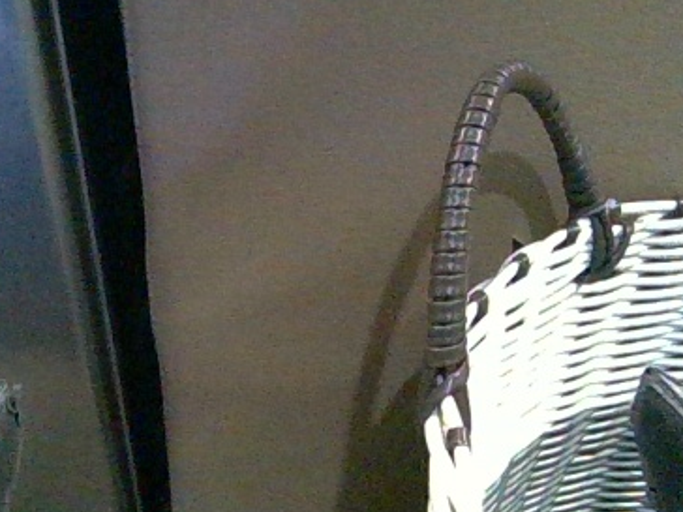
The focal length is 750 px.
Input: Now find how far the beige cabinet at (x=396, y=143) is from the point at (x=578, y=346). In cm, please.
Output: 13.2 cm
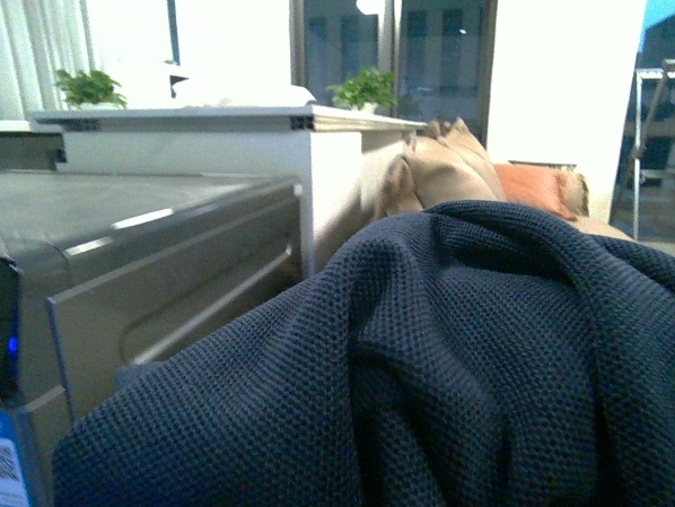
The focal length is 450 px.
Input: Now find how far the blue-white label at (x=2, y=469) is from the point at (x=104, y=309). In cm, please.
Output: 10.8 cm
